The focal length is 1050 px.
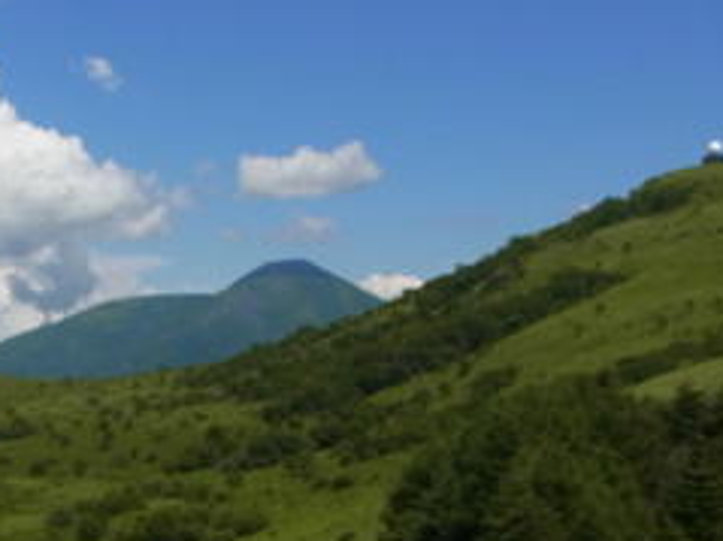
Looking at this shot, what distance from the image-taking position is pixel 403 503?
70906 mm

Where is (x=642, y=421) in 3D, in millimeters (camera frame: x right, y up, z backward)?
(17229, -9506, -67229)

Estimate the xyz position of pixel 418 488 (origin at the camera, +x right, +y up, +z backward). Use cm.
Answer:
(372, -1466, -7064)

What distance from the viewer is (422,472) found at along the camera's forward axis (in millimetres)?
71410

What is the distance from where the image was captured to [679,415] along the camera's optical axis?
6854 centimetres

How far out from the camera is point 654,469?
6097cm

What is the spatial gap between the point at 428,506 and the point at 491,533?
9.41 m

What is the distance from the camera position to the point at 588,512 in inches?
1945

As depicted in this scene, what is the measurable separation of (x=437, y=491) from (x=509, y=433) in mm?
5743

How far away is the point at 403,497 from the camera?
7143 cm

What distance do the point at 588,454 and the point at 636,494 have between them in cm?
522

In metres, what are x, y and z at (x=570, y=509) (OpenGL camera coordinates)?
(9.78, -11.42, -50.84)

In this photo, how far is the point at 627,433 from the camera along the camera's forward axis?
64.5 meters

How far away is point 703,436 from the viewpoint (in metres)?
62.6

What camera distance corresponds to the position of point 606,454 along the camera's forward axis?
59.6 metres

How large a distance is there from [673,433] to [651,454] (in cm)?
585
